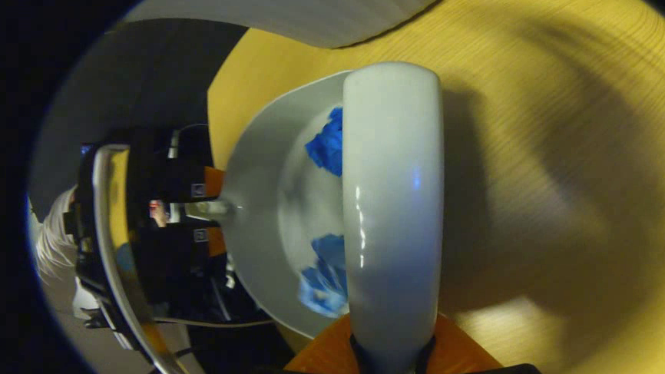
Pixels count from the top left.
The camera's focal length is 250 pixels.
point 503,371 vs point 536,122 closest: point 503,371
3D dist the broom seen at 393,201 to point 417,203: 9 mm
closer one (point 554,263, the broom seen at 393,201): the broom seen at 393,201
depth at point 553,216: 117 mm
